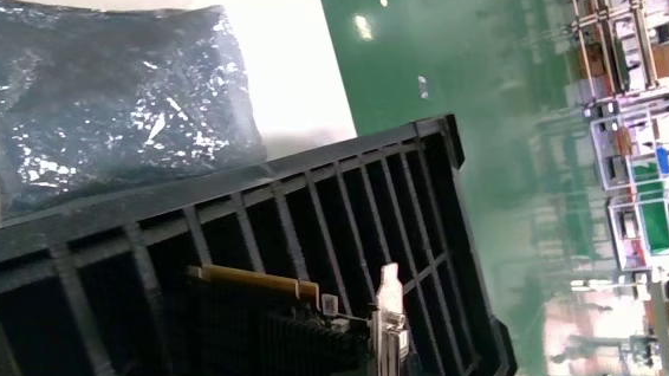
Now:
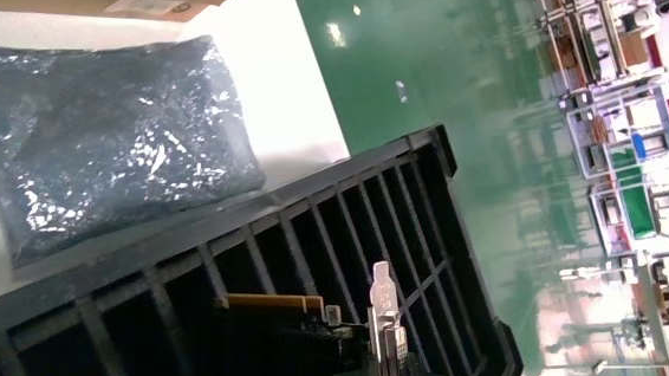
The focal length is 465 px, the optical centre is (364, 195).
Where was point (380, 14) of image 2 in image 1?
[407, 8]
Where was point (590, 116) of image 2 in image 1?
[615, 127]
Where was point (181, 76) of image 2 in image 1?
[189, 43]
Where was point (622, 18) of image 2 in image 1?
[656, 28]
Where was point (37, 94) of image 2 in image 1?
[39, 48]
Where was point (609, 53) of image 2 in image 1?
[640, 64]
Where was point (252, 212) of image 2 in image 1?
[244, 181]
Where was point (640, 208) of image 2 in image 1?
[658, 224]
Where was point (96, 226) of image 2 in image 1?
[88, 185]
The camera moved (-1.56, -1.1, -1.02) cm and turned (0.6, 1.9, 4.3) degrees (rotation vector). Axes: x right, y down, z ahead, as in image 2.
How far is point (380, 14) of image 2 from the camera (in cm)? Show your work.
Match in image 1: (407, 8)
Lens distortion: small
Corrected for the turn = (407, 8) rotated by (-0.6, -1.9, -4.3) degrees = (378, 12)
Disparity in x = 378 - 380 = -2 px, too small to triangulate
Depth ≈ 247.8 cm
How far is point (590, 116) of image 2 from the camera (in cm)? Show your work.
Match in image 1: (615, 127)
Lens distortion: small
Corrected for the turn = (615, 127) rotated by (-0.6, -1.9, -4.3) degrees = (590, 115)
Disparity in y = 115 - 116 = -1 px, too small to triangulate
Depth ≈ 605.2 cm
